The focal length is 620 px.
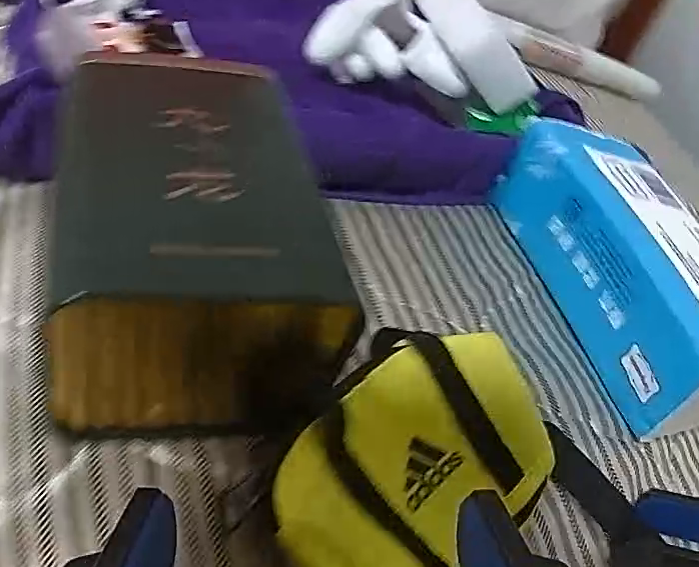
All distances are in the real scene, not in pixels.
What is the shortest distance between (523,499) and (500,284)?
0.12 metres

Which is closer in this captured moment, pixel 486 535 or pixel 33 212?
pixel 486 535

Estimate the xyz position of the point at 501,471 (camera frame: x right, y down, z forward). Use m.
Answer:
(0.049, 0.060, 0.188)

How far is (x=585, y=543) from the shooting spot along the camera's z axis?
0.653 ft

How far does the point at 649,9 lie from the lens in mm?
726

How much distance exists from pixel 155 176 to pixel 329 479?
0.09 metres

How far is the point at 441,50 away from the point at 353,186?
0.10 metres

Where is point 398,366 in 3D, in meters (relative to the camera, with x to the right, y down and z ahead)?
(0.014, 0.025, 0.181)

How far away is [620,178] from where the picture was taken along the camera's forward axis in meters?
0.28

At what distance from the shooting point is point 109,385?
146 millimetres

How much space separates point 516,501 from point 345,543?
0.237 feet

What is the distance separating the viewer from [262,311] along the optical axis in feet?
0.46

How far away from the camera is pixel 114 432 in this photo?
6.42 inches

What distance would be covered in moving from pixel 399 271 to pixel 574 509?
0.401ft

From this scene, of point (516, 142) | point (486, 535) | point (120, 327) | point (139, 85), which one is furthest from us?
point (516, 142)

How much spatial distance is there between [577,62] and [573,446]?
18.14 inches

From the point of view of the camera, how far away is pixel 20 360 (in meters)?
0.17

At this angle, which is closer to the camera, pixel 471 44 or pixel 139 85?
pixel 139 85

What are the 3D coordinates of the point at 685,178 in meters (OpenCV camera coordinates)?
(0.323, -0.108, 0.525)

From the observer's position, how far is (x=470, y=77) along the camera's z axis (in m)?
0.32

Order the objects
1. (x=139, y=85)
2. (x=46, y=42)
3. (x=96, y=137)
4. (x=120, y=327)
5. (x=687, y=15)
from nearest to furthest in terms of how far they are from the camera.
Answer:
1. (x=120, y=327)
2. (x=96, y=137)
3. (x=139, y=85)
4. (x=46, y=42)
5. (x=687, y=15)

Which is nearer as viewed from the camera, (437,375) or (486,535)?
(486,535)

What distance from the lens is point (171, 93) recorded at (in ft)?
0.61
